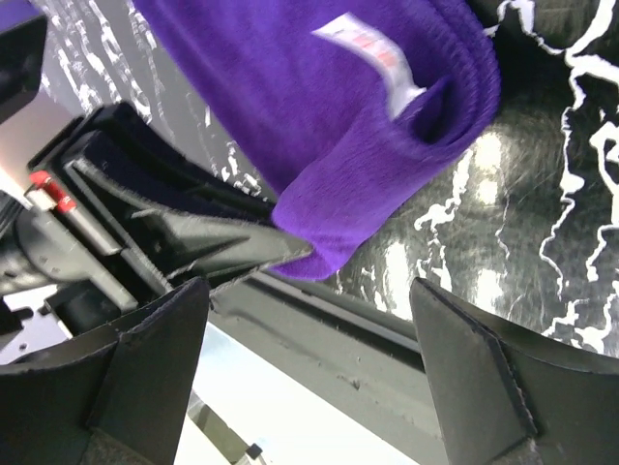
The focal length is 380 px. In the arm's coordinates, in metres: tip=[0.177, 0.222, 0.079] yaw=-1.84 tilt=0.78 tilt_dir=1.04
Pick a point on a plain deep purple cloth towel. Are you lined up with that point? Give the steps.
Plain deep purple cloth towel: pixel (300, 101)
Spot straight below the gripper: (408, 209)
Offset right in the image ≈ -0.065 m
Offset up in the image ≈ 0.041 m
Image right, in the arm's axes = (cos(yaw), sin(yaw)) = (cos(-1.84), sin(-1.84)) = (-0.266, -0.964)
Image up, in the arm's axes = (-sin(yaw), cos(yaw)) = (0.964, -0.266)
Move = offset right × image right + offset up × image up = -0.065 × (-0.266, -0.964) + 0.041 × (0.964, -0.266) = (0.057, 0.052) m
Goal = tip + move = (0.177, 0.222) + (0.057, 0.052) = (0.234, 0.274) m
Distance to move = √(0.057² + 0.052²) = 0.077 m
Lined up (within 0.02 m)? 0.077 ≥ 0.02, so no
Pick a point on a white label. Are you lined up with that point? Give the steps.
White label: pixel (344, 31)
Spot straight below the gripper: (408, 209)
Offset right in the image ≈ -0.038 m
Offset up in the image ≈ 0.077 m
Image right, in the arm's axes = (cos(yaw), sin(yaw)) = (cos(-1.84), sin(-1.84)) = (-0.266, -0.964)
Image up, in the arm's axes = (-sin(yaw), cos(yaw)) = (0.964, -0.266)
Move = offset right × image right + offset up × image up = -0.038 × (-0.266, -0.964) + 0.077 × (0.964, -0.266) = (0.084, 0.016) m
Goal = tip + move = (0.177, 0.222) + (0.084, 0.016) = (0.261, 0.238) m
Distance to move = √(0.084² + 0.016²) = 0.086 m
Lined up (within 0.02 m)? 0.086 ≥ 0.02, so no
